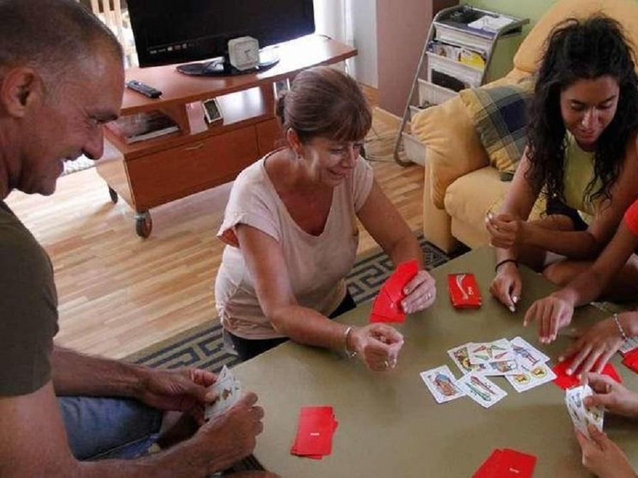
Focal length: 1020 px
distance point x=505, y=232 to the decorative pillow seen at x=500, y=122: 0.9 m
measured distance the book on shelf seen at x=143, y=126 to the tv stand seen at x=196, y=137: 0.2 m
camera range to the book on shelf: 4.1 m
